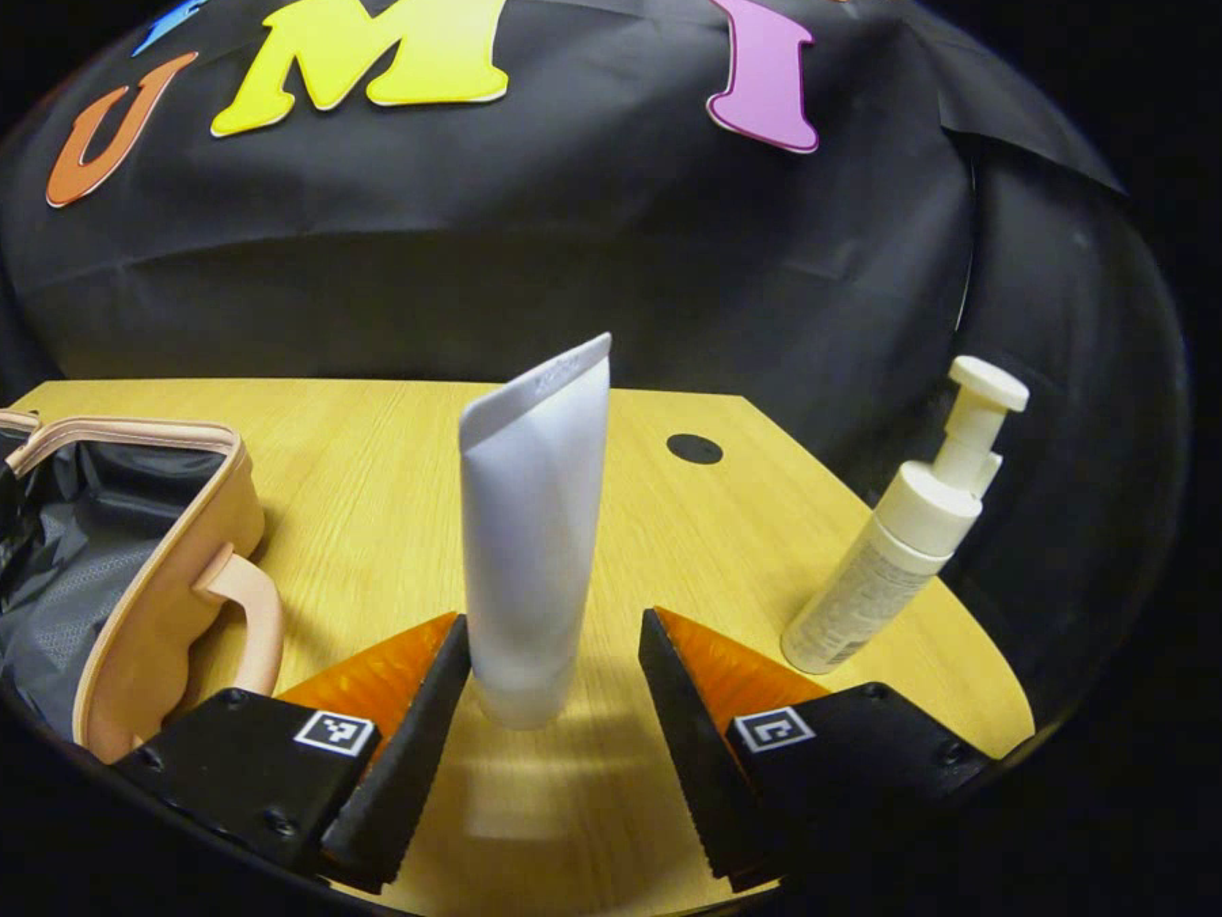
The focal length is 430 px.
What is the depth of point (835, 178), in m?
0.350
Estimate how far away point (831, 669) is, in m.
0.153
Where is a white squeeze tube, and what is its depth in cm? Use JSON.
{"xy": [534, 425], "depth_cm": 8.4}
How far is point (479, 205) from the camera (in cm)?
34.6
